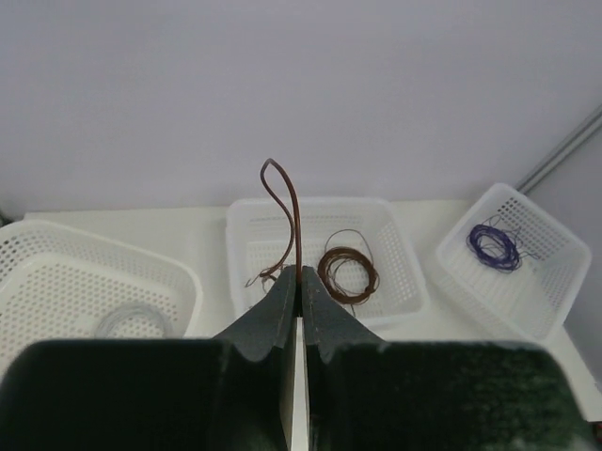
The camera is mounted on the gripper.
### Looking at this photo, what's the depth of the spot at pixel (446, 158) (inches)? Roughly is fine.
32 inches

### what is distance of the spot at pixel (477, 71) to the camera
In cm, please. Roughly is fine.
62 centimeters

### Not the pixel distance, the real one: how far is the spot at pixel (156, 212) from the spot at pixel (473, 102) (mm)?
666 millimeters

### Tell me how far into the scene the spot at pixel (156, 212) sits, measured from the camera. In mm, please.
774 millimeters

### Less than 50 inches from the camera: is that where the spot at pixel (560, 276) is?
yes

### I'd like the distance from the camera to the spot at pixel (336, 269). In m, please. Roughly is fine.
0.77 meters

